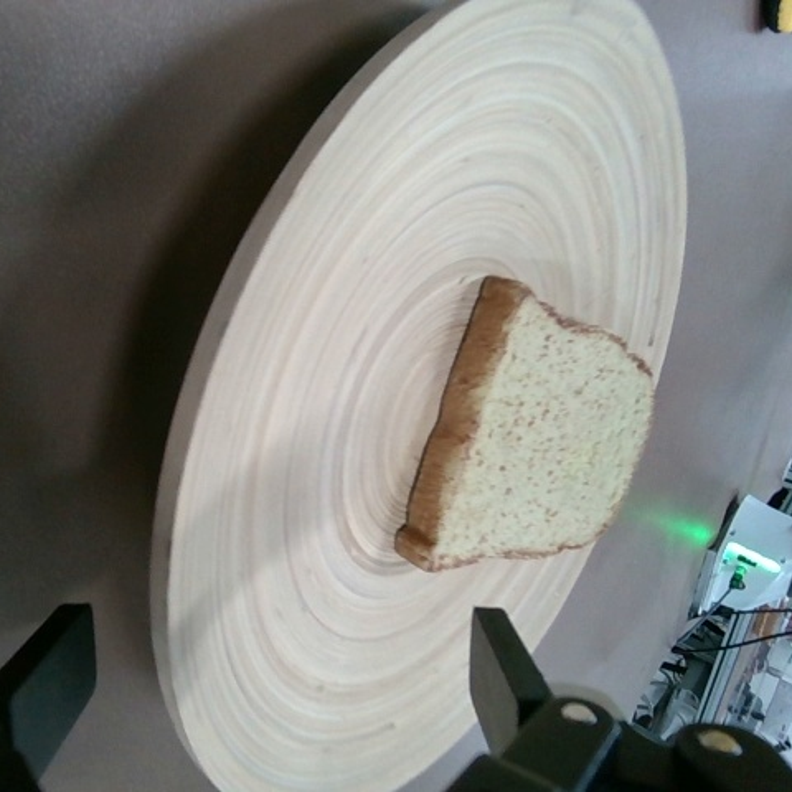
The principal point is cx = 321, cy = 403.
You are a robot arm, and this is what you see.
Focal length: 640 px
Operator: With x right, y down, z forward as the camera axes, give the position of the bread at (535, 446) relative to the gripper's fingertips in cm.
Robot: (10.4, -4.3, 11.5)
